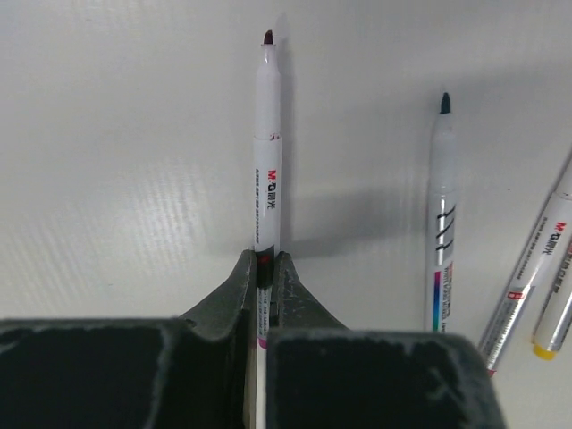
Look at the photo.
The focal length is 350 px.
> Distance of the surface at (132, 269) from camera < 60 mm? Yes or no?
No.
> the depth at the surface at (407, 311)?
166 mm.
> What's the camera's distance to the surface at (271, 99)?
115 mm.
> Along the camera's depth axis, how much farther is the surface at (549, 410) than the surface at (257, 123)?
81 mm.
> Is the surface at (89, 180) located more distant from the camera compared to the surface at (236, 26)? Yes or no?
Yes.
